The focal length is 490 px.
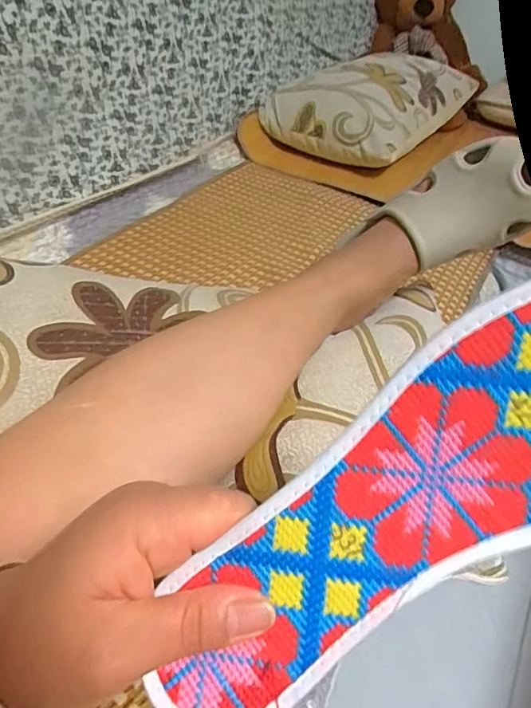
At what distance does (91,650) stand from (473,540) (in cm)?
13.8

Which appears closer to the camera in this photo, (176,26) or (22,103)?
(22,103)

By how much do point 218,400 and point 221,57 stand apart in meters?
0.950

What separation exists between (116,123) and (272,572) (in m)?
0.884

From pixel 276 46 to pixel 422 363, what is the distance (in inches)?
49.32

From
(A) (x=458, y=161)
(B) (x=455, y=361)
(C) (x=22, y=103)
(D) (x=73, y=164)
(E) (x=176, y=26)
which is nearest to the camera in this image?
(B) (x=455, y=361)

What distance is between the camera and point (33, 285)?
493 mm

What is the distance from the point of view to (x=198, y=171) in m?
1.043

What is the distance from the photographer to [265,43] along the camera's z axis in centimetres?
115.4

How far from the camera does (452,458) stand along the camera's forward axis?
0.586ft

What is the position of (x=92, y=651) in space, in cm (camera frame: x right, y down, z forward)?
(-5.7, 9.9, 16.2)

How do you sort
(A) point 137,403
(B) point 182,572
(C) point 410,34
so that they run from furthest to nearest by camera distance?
(C) point 410,34, (A) point 137,403, (B) point 182,572

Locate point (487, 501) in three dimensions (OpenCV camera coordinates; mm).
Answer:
(81, 54, 179)

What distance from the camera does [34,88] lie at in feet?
2.406

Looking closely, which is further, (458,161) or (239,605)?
(458,161)

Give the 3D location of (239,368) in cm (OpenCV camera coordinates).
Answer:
(-2.2, 1.3, 42.3)

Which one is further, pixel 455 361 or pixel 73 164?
pixel 73 164

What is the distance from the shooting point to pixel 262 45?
45.21 inches

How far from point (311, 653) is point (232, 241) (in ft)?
2.497

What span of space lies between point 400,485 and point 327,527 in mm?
32

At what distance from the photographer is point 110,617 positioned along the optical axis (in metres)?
0.169

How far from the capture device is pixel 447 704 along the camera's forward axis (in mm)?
767

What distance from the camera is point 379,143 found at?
3.589 ft
